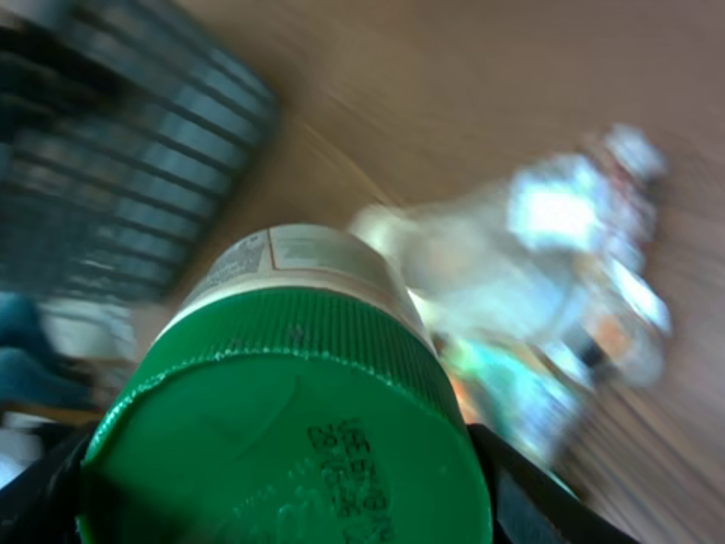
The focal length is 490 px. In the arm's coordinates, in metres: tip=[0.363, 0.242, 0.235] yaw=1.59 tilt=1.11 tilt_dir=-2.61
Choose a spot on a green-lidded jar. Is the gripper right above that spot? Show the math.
Green-lidded jar: pixel (281, 437)
Spot straight below the gripper: (298, 449)
Gap right in the picture ≈ 0.014 m (measured parallel to the ground, though from here the point appears left of the landing spot)
Gap up in the picture ≈ -0.001 m
Picture right, in the arm's axes = (cos(yaw), sin(yaw)) = (cos(1.59), sin(1.59)) = (-0.019, 1.000)
Picture up, in the arm's axes = (-sin(yaw), cos(yaw)) = (-1.000, -0.019)
Move = gap right * picture right + gap up * picture up = 0.014 * (-0.019, 1.000) + (-0.001) * (-1.000, -0.019) = (0.001, 0.014) m
Target = tip + move = (0.363, 0.242) + (0.001, 0.014) = (0.364, 0.256) m
Distance to move = sqrt(0.001^2 + 0.014^2) = 0.014 m
Lined up (within 0.02 m)? 0.014 < 0.02, so yes
